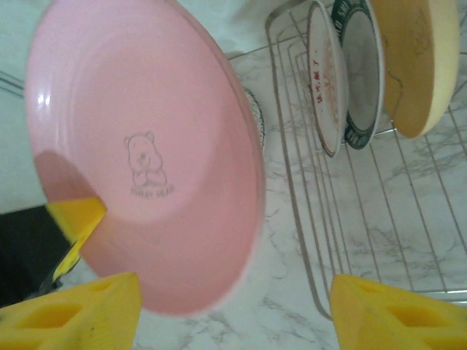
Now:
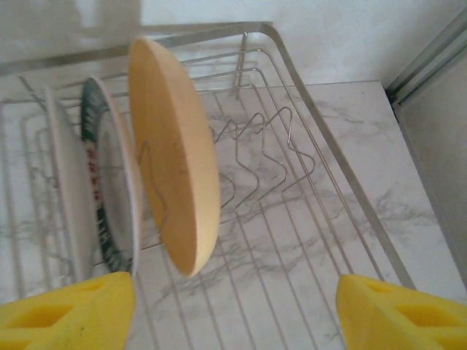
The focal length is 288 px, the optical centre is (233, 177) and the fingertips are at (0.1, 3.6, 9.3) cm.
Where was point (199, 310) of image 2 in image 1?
[431, 188]
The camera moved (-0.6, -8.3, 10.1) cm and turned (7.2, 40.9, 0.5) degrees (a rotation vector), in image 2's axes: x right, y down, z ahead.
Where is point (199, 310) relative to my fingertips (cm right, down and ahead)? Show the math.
Match in image 1: (431, 188)
Lens distortion: small
Without the rotation = (431, 188) rotated by (-7.2, -40.9, -0.5) degrees = (201, 220)
Shift in y = 220 - 310 = -90 px
Pixels from centre = 220 - 177 = 43 px
Depth = (focal length × move down - pixels from centre × move ahead) / shift = (288 × (-8.3) - 43 × 10.1) / (-90) = (-2390.4 - 434.3) / (-90) = -2824.7 / (-90) = 31.4 cm
Right of the camera = (x - centre x) × depth / focal length = (199 - 233) × 31.4 / 288 = -3.7 cm
Down from the camera = (y - centre y) × depth / focal length = (310 - 177) × 31.4 / 288 = 14.5 cm
From the fingertips = (right, down, depth) - fingertips = (-3.7, 14.5, 31.4) - (0.1, 3.6, 9.3) = (-3.8, 10.9, 22.1) cm
Is that point where the fingertips would close? no
